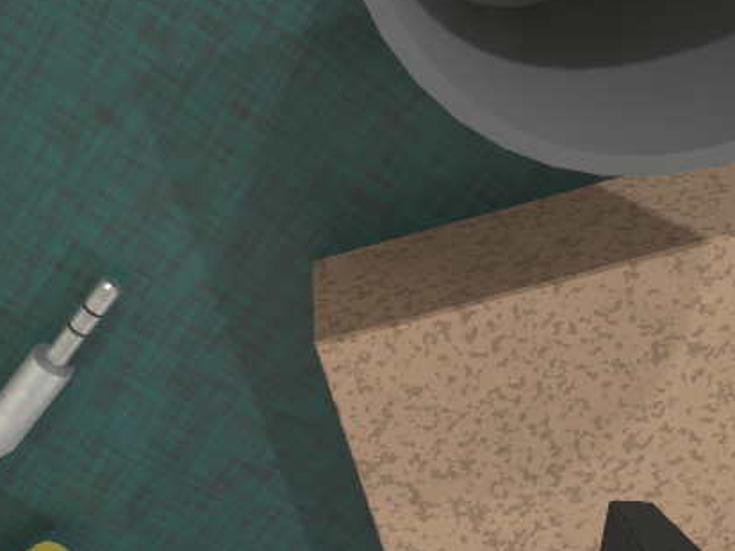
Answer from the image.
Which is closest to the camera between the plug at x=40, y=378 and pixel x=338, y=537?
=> The plug at x=40, y=378.
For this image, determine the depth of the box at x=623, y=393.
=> 176 millimetres.
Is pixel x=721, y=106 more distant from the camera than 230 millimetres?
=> Nope.
